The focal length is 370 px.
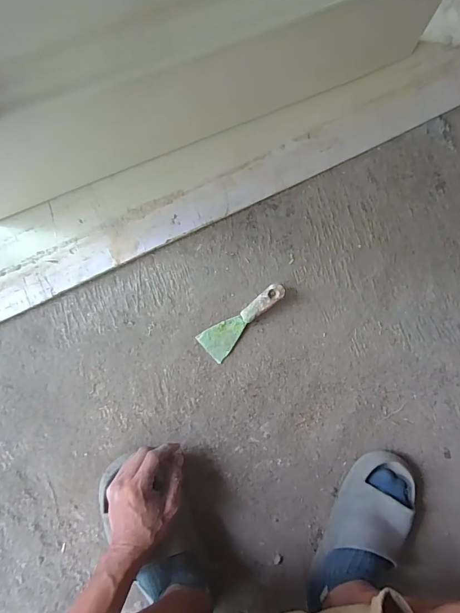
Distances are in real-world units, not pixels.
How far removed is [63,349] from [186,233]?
0.881 ft

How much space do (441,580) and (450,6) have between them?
99.6 cm

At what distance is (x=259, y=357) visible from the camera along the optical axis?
61.6 cm

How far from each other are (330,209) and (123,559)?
1.998 ft

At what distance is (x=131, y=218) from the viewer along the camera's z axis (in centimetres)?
60.0

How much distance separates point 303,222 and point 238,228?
11.3cm

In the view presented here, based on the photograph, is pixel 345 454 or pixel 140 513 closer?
pixel 140 513

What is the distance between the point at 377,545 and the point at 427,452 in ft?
0.61

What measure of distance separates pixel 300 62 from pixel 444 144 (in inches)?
11.36

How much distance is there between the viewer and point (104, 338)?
1.962 feet

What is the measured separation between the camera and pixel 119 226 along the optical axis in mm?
598

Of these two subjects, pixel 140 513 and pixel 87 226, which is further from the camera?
pixel 87 226

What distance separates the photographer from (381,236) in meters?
0.64

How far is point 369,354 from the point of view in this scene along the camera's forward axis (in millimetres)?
634

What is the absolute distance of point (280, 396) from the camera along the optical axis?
62.5cm

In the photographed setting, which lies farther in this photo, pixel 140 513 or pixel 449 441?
pixel 449 441

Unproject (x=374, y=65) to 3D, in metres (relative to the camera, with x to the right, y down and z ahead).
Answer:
(0.248, -0.412, 0.645)

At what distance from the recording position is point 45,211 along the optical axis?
0.60 meters

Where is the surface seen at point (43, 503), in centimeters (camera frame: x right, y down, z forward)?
(-29.5, 31.4, 59.0)

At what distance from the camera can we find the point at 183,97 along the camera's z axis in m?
0.60

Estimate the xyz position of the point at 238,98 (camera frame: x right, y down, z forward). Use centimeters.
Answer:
(1.5, -34.7, 63.6)
